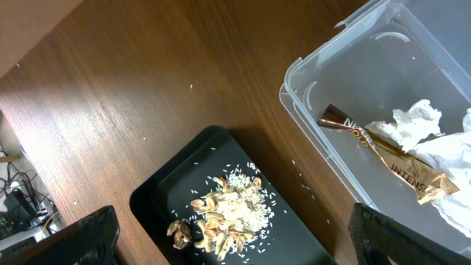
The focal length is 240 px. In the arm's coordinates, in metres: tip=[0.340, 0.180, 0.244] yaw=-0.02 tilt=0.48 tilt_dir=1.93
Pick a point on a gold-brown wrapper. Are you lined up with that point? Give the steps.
Gold-brown wrapper: pixel (429, 181)
Going straight down, the gripper lands at: (268, 154)
Gap right in the picture ≈ 0.187 m
Gap up in the picture ≈ -0.023 m
Picture right, in the arm's axes = (cos(yaw), sin(yaw)) = (cos(-0.02), sin(-0.02)) = (1.000, -0.020)
Picture up, in the arm's axes = (-sin(yaw), cos(yaw)) = (0.020, 1.000)
Move = gap right × picture right + gap up × picture up = 0.187 × (1.000, -0.020) + (-0.023) × (0.020, 1.000) = (0.187, -0.027) m
New position = tip + move = (0.340, 0.180) + (0.187, -0.027) = (0.527, 0.153) m
Length of the move = √(0.187² + (-0.027)²) = 0.189 m
Lined up (within 0.02 m)? 0.189 ≥ 0.02, so no
